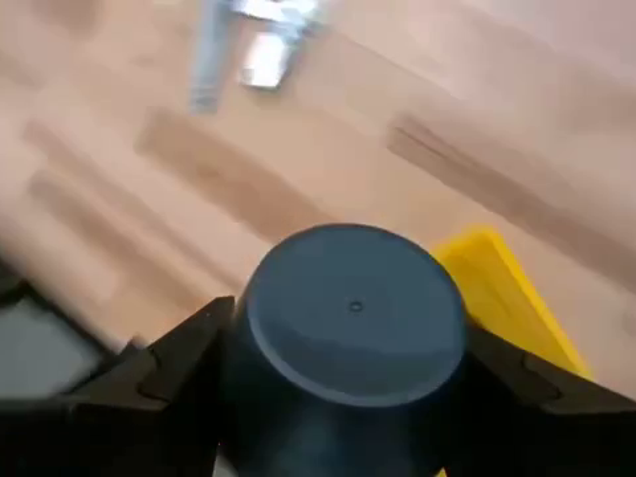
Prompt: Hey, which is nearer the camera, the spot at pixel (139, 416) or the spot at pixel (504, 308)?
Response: spot at pixel (139, 416)

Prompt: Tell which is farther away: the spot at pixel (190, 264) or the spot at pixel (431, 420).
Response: spot at pixel (190, 264)

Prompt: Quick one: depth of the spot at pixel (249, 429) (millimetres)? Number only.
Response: 72

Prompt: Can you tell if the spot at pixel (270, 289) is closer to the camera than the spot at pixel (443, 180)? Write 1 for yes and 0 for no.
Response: 1

